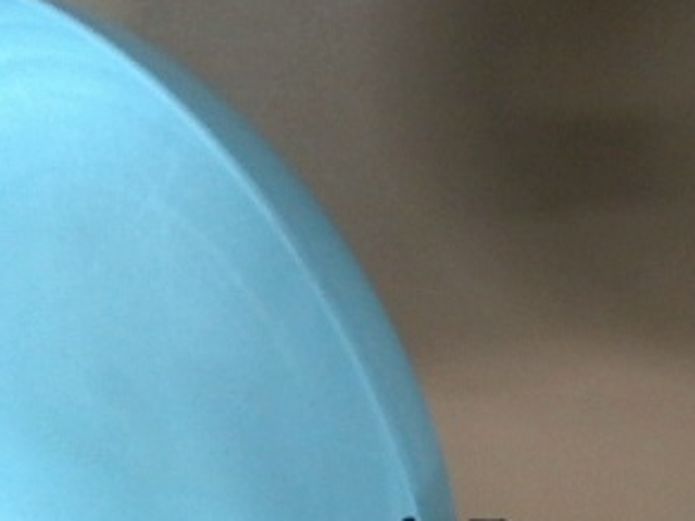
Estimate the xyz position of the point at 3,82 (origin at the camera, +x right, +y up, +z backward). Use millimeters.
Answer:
(-66, 35, -194)

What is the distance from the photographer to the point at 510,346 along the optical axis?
34.9 cm

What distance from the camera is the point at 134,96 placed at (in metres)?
0.176

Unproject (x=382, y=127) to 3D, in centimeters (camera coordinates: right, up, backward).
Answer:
(1.2, 4.5, -31.5)

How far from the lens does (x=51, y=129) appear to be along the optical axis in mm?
195

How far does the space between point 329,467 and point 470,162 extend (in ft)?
0.480

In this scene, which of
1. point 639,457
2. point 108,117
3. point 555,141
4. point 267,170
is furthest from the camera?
point 639,457

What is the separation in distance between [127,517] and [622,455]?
0.201m

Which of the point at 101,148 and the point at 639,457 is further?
the point at 639,457

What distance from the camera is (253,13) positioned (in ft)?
1.029

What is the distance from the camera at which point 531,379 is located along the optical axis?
1.160 feet

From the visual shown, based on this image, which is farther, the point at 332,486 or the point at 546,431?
the point at 546,431

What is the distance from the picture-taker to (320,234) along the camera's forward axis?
15.2cm

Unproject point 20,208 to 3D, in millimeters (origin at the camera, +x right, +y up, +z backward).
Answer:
(-69, 12, -213)

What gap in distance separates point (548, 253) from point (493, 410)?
90mm

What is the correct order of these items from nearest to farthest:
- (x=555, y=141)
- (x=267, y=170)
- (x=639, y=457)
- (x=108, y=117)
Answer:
(x=267, y=170) → (x=108, y=117) → (x=555, y=141) → (x=639, y=457)

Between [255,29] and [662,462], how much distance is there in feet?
0.726

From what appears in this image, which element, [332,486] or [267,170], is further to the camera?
[332,486]

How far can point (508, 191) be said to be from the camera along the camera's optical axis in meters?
0.306

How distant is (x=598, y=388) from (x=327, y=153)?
13.4 centimetres

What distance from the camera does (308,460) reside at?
191 mm

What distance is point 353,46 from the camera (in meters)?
0.301

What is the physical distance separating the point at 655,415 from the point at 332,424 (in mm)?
194
